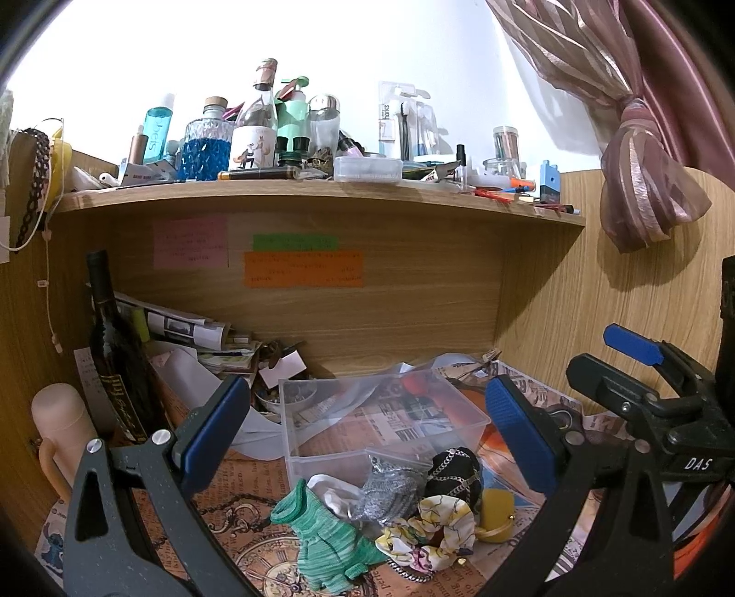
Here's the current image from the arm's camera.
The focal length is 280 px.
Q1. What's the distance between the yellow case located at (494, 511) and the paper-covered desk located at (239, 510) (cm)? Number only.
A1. 28.6

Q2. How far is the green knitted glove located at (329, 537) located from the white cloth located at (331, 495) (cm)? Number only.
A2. 4.6

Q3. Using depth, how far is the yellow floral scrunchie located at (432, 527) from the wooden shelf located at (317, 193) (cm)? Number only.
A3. 31.2

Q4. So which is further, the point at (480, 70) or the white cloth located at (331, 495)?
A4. point at (480, 70)

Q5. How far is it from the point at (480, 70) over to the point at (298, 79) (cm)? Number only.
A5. 46.1

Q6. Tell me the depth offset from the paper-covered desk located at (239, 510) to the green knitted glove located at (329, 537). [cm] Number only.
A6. -5.5

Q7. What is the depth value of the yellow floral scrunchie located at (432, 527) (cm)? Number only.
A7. 16.8

